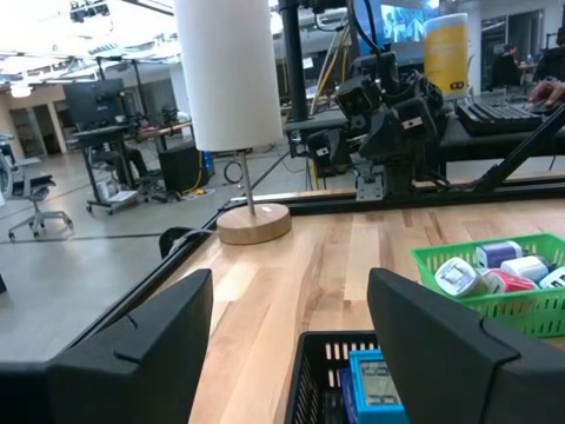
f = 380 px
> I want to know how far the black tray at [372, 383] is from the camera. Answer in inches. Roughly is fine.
Roughly 10 inches.
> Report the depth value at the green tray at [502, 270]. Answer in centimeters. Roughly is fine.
Approximately 36 centimeters.
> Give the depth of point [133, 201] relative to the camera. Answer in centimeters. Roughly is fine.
About 423 centimeters from the camera.
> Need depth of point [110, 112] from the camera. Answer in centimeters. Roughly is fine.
Maybe 372 centimeters.
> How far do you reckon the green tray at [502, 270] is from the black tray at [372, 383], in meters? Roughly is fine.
Around 0.18 meters, point to point.
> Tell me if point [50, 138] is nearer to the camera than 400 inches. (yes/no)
Yes.
